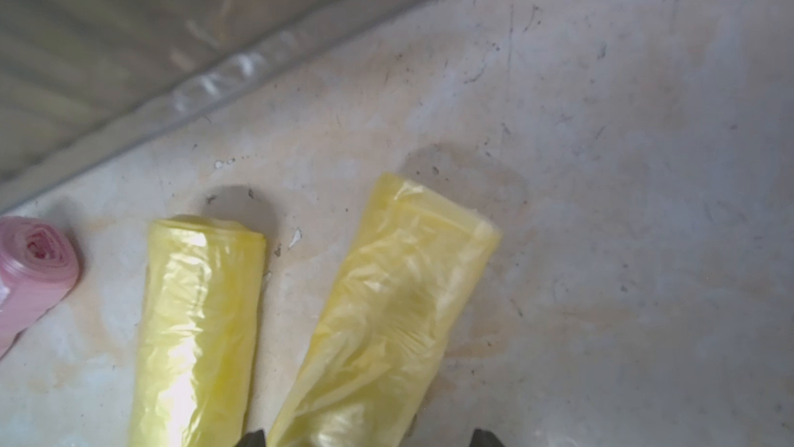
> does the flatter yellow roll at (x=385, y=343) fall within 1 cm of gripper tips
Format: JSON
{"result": false}
